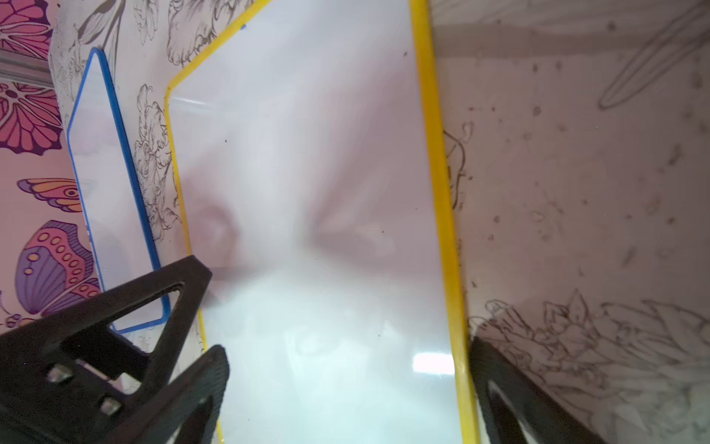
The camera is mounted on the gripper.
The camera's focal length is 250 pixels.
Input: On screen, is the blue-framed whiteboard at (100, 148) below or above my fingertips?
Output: above
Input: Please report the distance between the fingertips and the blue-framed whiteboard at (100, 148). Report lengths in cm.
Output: 40
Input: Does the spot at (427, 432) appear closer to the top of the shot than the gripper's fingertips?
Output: no
